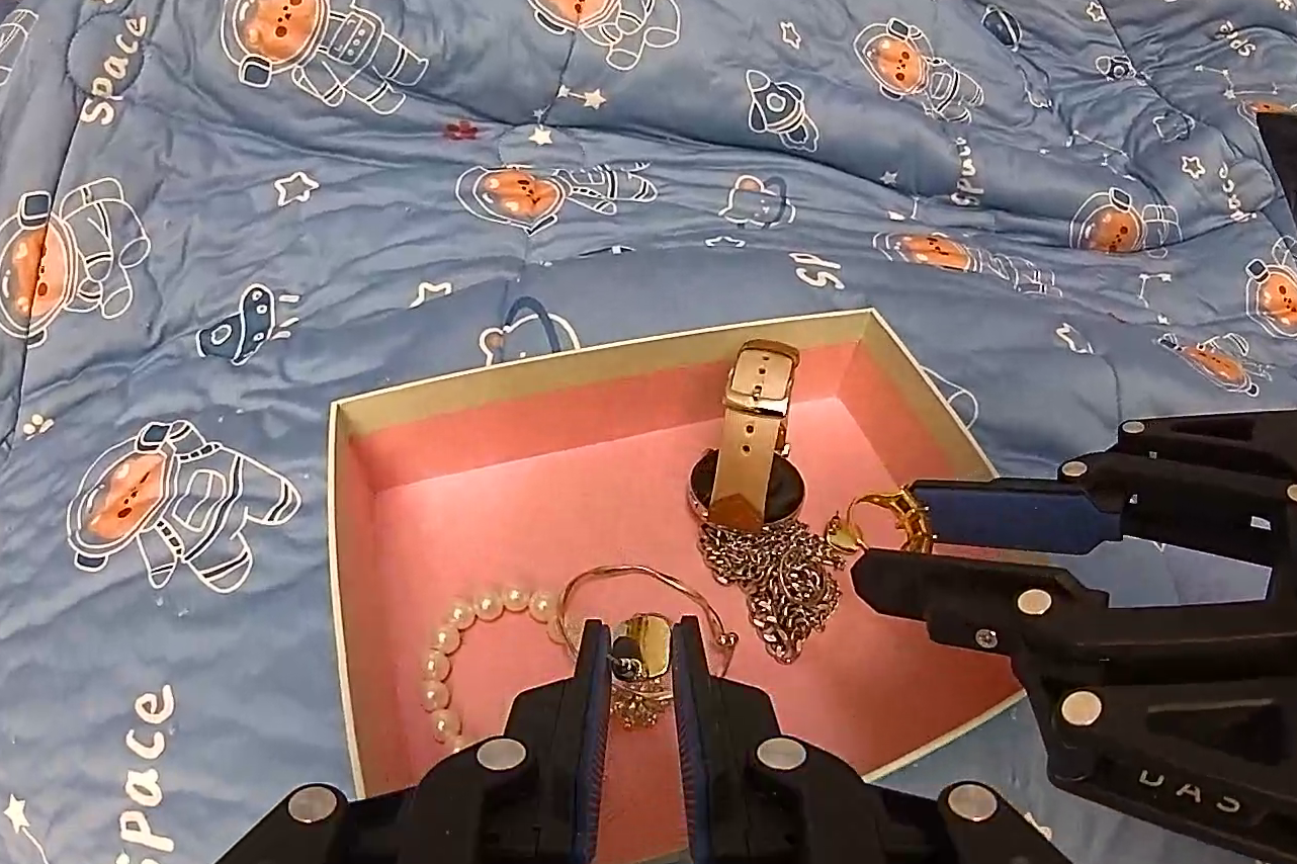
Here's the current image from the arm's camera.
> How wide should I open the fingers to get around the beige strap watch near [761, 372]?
0.019 m
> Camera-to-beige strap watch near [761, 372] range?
0.180 m
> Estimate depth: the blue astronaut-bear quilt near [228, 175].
0.263 m
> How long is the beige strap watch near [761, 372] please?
0.060 m
